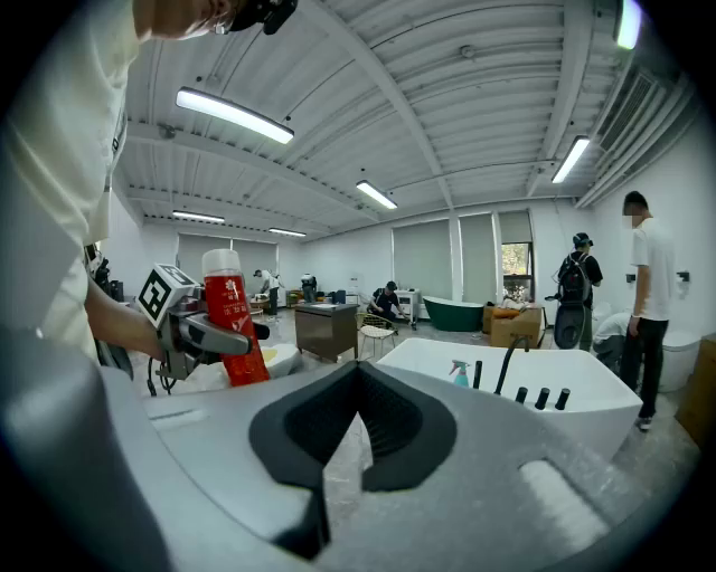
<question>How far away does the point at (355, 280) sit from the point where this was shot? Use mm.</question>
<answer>5080 mm</answer>
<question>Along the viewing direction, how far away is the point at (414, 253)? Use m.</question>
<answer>4.069 m</answer>
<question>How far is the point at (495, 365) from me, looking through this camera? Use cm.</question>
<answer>78.6 cm</answer>
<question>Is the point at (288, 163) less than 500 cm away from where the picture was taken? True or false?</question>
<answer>true</answer>
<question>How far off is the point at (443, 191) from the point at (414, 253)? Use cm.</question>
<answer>168.1 cm</answer>
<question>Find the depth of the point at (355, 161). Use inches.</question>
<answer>84.7 in</answer>
